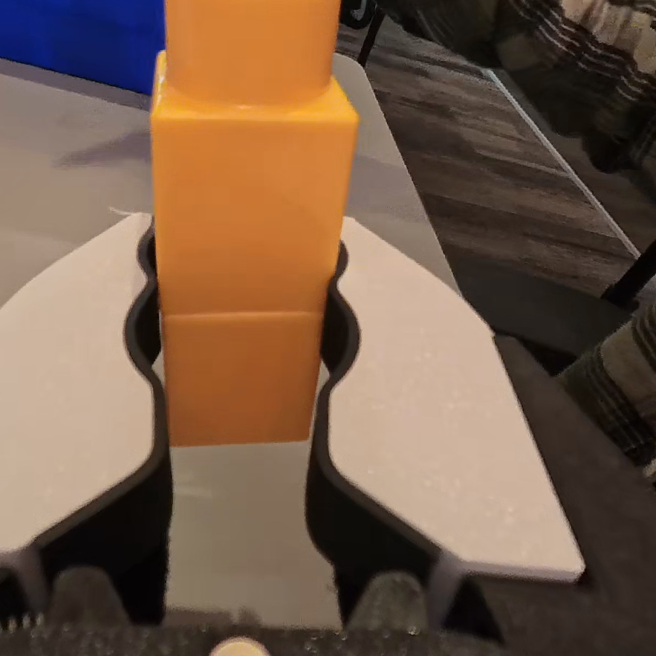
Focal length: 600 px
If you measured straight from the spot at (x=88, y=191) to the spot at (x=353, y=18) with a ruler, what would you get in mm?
1883
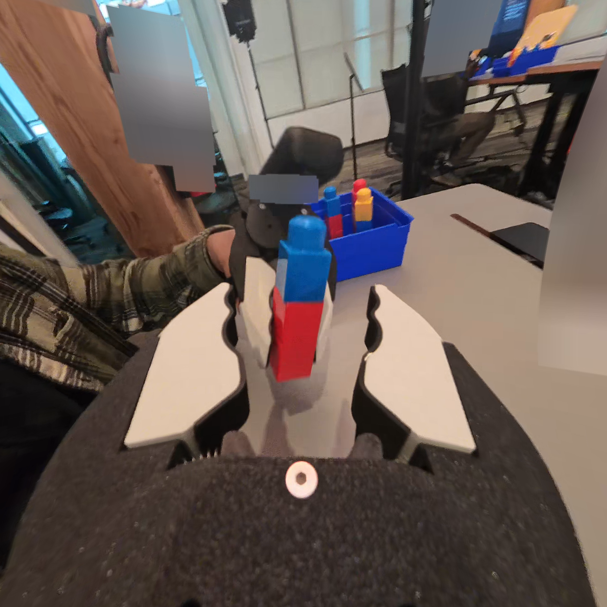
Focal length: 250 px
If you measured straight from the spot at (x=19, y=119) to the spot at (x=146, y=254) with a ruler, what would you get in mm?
4409
